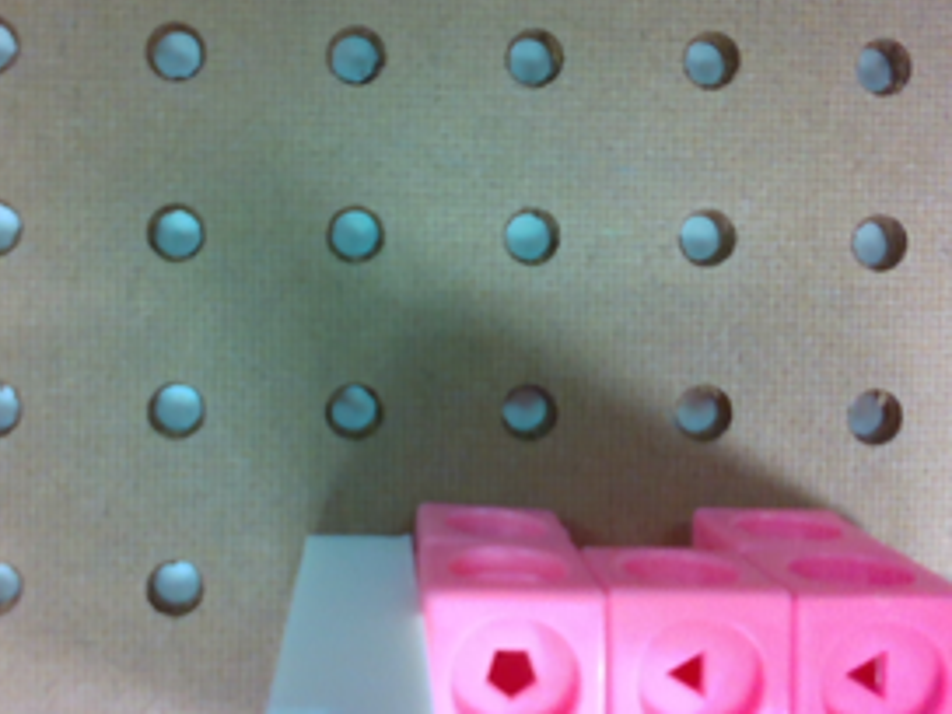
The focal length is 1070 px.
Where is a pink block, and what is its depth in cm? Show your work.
Pixel: (698, 624)
Endpoints: (610, 631), (789, 631)
Size in pixels = 789 - 610 = 179 px
Real size ≈ 2.0 cm
Depth = focal length × real size / size in pixels = 1070 × 2.0 / 179 = 12.0 cm
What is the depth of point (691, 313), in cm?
15.6
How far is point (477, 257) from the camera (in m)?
0.154
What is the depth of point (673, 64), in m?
0.155
